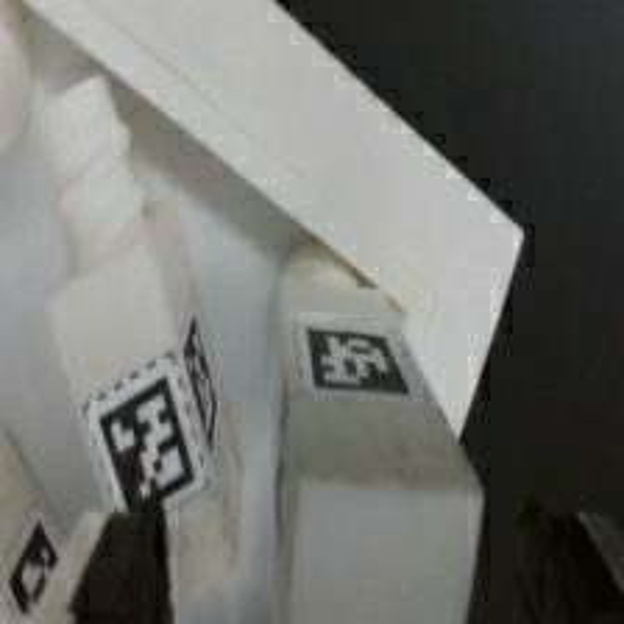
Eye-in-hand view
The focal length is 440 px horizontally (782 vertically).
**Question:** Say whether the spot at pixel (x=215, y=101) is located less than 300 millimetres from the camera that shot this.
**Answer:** Yes

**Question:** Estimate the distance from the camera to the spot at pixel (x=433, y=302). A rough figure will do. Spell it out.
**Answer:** One hundred thirty-four millimetres

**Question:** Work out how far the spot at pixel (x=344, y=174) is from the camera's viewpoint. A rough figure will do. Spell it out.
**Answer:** One hundred twenty-four millimetres

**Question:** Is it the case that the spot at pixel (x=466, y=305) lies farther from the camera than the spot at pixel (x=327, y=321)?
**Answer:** Yes

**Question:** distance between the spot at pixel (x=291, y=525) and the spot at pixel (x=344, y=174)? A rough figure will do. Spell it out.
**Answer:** Sixty-eight millimetres

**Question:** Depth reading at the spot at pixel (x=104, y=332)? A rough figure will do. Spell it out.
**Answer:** One hundred twenty-one millimetres

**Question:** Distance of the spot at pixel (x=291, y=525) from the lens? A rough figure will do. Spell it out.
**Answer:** Seventy-two millimetres

